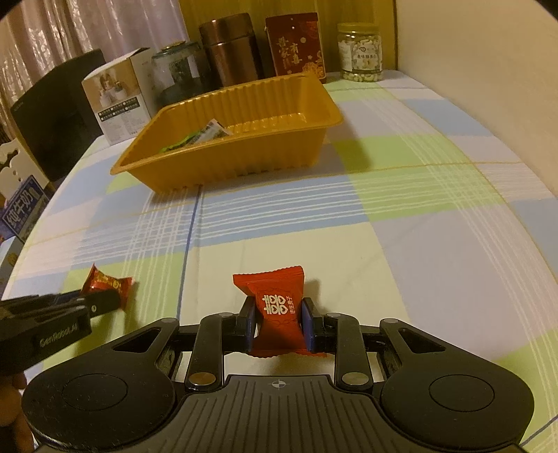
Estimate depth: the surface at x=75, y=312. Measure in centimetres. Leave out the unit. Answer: 13.0
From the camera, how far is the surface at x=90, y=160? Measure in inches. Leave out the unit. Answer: 18.6
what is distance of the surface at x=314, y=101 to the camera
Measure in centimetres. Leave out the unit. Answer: 32.3
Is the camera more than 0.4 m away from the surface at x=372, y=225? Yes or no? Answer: No.
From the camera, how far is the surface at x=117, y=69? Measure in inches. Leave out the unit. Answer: 14.2
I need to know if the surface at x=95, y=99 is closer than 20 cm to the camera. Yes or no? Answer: No.
